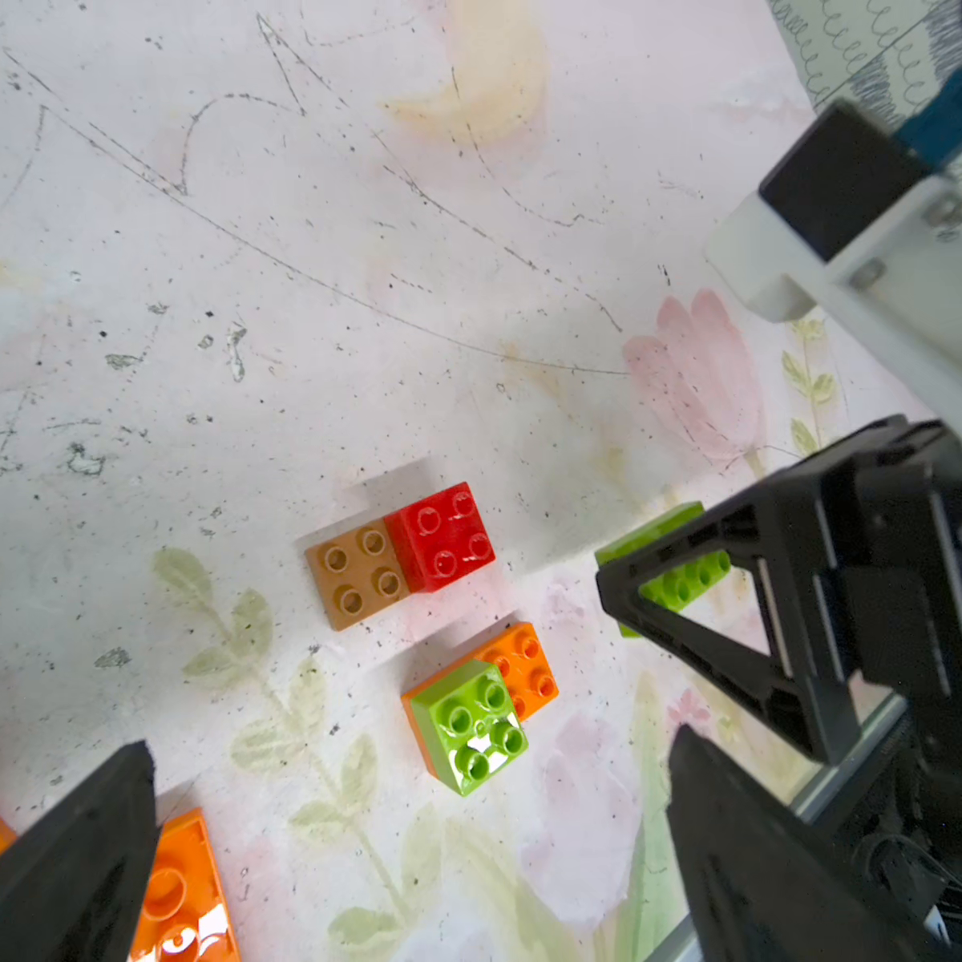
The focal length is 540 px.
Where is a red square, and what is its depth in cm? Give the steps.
Pixel: (439, 535)
Endpoints: (399, 557), (481, 522)
Size in pixels = sqrt((481 - 399)^2 + (557 - 522)^2) = 89 px
Actual size ≈ 3.5 cm
Distance = focal length * actual size / size in pixels = 540 * 3.5 / 89 = 21.2 cm
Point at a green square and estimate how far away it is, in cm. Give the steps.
Pixel: (461, 713)
Endpoints: (426, 747), (512, 707)
Size in pixels = sqrt((512 - 426)^2 + (747 - 707)^2) = 95 px
Actual size ≈ 3.5 cm
Distance = focal length * actual size / size in pixels = 540 * 3.5 / 95 = 19.9 cm
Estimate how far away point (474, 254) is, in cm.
27.6
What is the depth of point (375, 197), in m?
0.260
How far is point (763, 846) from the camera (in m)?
0.072
